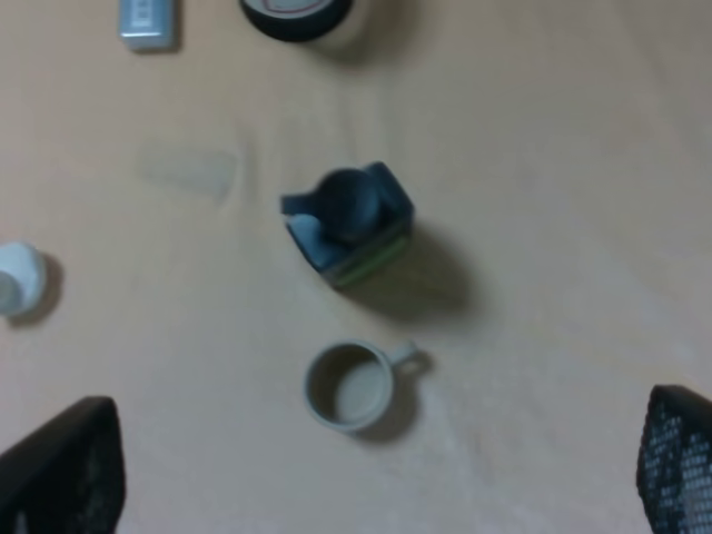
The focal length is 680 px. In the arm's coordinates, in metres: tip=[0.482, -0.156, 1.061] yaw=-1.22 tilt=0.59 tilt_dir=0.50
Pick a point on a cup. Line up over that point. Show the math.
Cup: at (350, 385)
Going straight down, the gripper lands at: (392, 404)
Error right in the picture ≈ -0.027 m
Error up in the picture ≈ 0.012 m
Picture right, in the arm's axes = (cos(yaw), sin(yaw)) = (cos(-1.22), sin(-1.22)) = (0.344, -0.939)
Picture up, in the arm's axes = (-sin(yaw), cos(yaw)) = (0.939, 0.344)
Move = error right · picture right + error up · picture up = -0.027 · (0.344, -0.939) + 0.012 · (0.939, 0.344) = (0.002, 0.029) m
New position = tip + move = (0.482, -0.156) + (0.002, 0.029) = (0.484, -0.127) m
Length of the move = √(0.002² + 0.029²) = 0.029 m
Lined up before the move (within 0.02 m)? 0.029 ≥ 0.02, so no
